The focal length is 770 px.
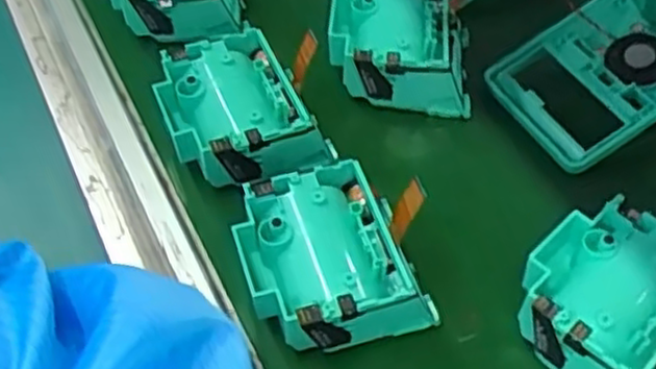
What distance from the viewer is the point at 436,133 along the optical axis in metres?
0.433

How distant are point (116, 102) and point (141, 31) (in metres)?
0.055

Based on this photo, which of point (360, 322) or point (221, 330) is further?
point (360, 322)

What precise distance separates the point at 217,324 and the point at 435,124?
0.641ft

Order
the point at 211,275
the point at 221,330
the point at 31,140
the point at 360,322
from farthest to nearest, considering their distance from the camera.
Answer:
1. the point at 31,140
2. the point at 211,275
3. the point at 360,322
4. the point at 221,330

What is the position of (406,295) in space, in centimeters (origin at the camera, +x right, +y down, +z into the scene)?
(3.2, 4.5, 31.5)

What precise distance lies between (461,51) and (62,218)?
24.5cm

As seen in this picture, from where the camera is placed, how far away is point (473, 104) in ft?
1.435

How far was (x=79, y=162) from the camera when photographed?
0.403 m

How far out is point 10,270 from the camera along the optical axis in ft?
0.985

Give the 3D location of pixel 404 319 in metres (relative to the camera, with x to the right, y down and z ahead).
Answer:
(0.033, 0.058, 0.333)

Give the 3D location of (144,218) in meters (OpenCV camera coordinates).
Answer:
(-0.092, 0.017, 0.383)

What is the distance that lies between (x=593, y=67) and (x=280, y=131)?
18.5 centimetres

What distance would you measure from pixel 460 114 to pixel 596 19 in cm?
10.5

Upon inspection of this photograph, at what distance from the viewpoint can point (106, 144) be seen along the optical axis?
0.408 m

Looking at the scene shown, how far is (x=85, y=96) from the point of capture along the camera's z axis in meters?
0.435

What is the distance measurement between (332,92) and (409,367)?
0.550 ft

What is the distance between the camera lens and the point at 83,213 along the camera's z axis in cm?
39.2

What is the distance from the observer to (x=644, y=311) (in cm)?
31.1

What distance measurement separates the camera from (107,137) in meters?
0.411

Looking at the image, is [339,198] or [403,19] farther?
[403,19]

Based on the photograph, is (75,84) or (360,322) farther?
(75,84)

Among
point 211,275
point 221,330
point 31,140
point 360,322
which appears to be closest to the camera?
point 221,330
